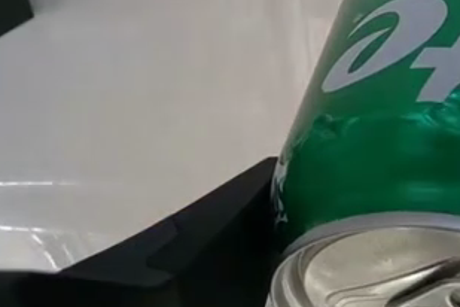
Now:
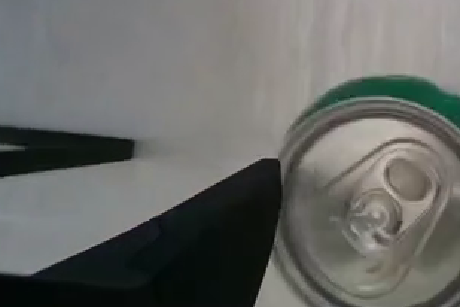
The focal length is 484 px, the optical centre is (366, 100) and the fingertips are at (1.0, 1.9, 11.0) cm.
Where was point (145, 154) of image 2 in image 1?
[44, 7]
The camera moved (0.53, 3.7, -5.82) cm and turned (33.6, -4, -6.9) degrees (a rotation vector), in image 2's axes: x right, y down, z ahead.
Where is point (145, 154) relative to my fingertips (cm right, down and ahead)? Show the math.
Same point in image 1: (44, 7)
Lens distortion: small
With the camera's turn undone = (44, 7) rotated by (-33.6, 4, 6.9) degrees = (75, 262)
Parallax in y = 262 - 154 = 108 px
Pixels from centre = 262 - 100 = 162 px
Depth = (focal length * move down - pixels from centre * move ahead) / parallax = (484 * 3.7 - 162 * (-5.82)) / 108 = (1790.8 - (-942.84)) / 108 = 2733.64 / 108 = 25.3 cm
Right of the camera = (x - centre x) * depth / focal length = (145 - 366) * 25.3 / 484 = -11.6 cm
Down from the camera = (y - centre y) * depth / focal length = (154 - 100) * 25.3 / 484 = 2.8 cm
From the fingertips = (right, down, depth) - fingertips = (-11.6, 2.8, 25.3) - (1.0, 1.9, 11.0) = (-12.6, 0.9, 14.3) cm
Between the fingers? no
